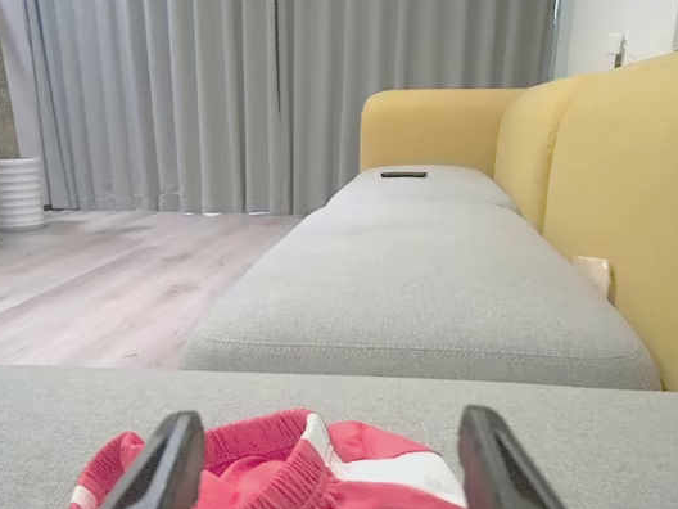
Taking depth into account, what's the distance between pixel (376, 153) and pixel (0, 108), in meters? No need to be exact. ~2.00m
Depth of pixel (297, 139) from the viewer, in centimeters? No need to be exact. ~399cm
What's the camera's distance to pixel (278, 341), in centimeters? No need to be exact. ~72cm
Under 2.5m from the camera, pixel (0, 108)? no
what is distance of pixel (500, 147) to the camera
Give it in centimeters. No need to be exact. ~274cm
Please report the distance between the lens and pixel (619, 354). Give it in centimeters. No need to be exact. ~70cm
